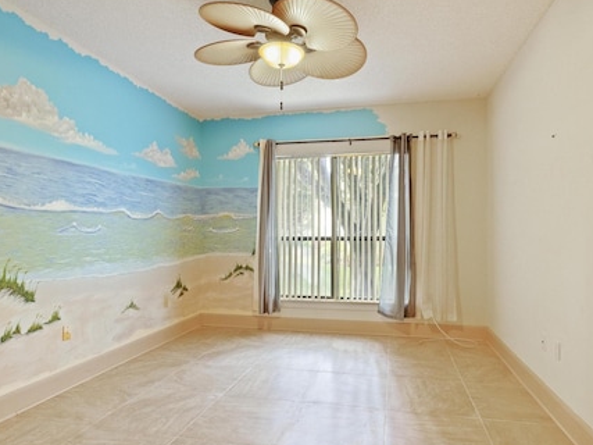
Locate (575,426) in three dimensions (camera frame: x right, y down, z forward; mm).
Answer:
(1430, 1038, 1571)

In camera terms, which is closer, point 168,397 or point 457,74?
point 168,397

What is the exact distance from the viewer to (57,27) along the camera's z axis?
7.77 ft

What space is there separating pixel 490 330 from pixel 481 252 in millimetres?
771

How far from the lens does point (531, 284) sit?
215 centimetres

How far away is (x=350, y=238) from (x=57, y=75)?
285 cm

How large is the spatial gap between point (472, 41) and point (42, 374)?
373cm

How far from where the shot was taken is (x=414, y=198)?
344 cm

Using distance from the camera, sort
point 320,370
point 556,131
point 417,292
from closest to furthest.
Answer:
point 556,131
point 320,370
point 417,292

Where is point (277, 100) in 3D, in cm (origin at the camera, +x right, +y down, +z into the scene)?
(-18, -129, 354)

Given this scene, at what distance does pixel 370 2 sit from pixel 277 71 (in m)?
0.68

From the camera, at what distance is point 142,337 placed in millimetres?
3121

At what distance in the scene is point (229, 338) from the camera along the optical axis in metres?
3.53

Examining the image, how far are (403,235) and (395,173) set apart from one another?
2.19ft

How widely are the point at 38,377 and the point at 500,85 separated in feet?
13.8

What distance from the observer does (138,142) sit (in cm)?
316

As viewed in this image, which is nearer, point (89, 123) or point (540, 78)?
point (540, 78)

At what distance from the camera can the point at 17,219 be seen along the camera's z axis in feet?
7.06

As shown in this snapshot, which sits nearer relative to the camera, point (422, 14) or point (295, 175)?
point (422, 14)

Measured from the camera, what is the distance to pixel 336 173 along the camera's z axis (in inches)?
146

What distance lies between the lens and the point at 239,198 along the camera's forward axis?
4032 mm

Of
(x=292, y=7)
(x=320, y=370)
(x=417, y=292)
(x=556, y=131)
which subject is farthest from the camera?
(x=417, y=292)

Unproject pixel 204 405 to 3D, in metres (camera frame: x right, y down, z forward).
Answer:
(-0.57, 1.16, 2.12)
